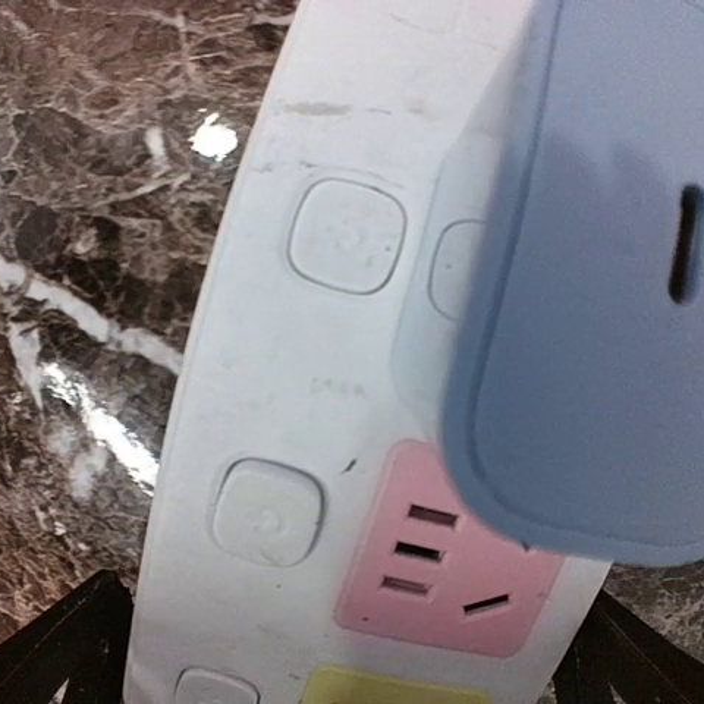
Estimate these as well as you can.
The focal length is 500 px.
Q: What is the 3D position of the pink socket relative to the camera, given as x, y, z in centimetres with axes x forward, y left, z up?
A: (7.0, -1.7, -3.2)
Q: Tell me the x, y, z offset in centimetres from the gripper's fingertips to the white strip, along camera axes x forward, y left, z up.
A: (-2.4, 1.3, 5.0)
